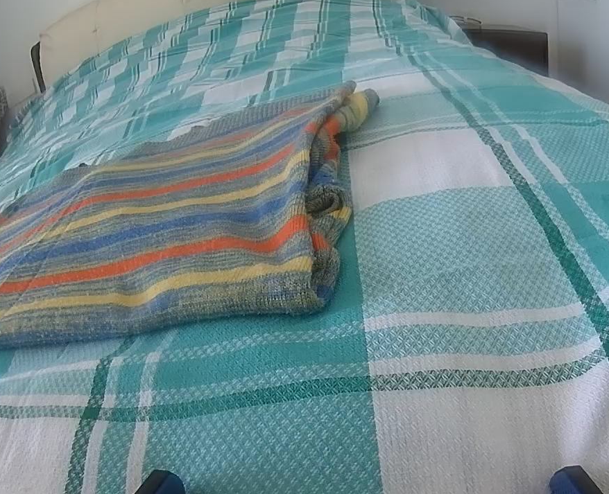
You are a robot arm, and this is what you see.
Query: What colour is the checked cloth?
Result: Teal green and white
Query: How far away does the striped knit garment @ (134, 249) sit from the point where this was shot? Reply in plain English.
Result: Maybe 20.5 cm.
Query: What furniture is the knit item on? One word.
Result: Bed
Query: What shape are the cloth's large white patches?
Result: Roughly rectangular
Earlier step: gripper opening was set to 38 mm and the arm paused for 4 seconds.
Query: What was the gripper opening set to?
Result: 38 mm
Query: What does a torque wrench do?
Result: It tightens a fastener to a chosen torque.
